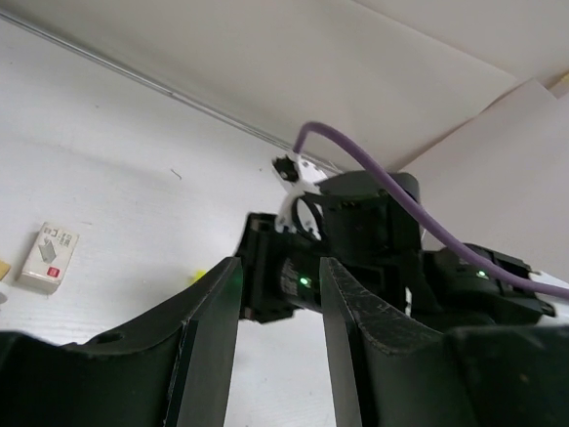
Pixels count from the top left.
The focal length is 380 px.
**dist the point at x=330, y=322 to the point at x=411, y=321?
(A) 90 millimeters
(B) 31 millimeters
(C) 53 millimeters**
(B) 31 millimeters

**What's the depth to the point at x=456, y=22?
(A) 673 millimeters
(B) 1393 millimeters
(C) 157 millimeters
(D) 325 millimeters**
(A) 673 millimeters

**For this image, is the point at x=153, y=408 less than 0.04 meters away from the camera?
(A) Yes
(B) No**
(B) No

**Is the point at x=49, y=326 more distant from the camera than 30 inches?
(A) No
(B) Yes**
(A) No

